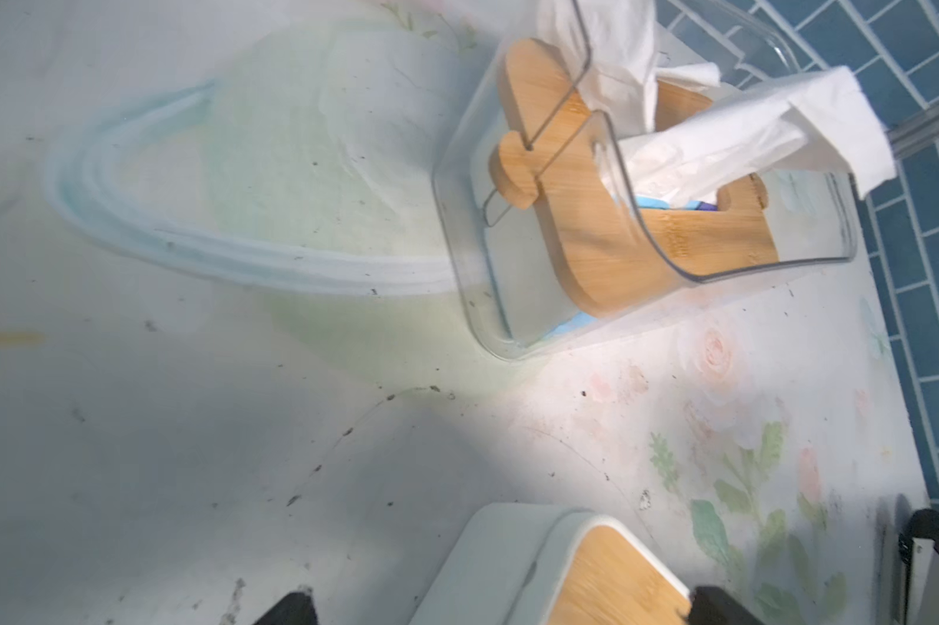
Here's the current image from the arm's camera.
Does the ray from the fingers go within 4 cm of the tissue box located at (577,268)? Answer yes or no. no
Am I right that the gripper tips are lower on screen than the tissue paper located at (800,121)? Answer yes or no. yes
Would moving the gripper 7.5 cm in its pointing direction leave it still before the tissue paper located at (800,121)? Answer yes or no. yes
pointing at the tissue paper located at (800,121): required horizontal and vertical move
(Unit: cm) 10.6 right and 9.9 up
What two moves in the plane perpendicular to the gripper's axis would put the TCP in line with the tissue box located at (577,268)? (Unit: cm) 2.6 right and 5.4 up
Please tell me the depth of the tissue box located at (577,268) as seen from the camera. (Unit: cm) 14.2
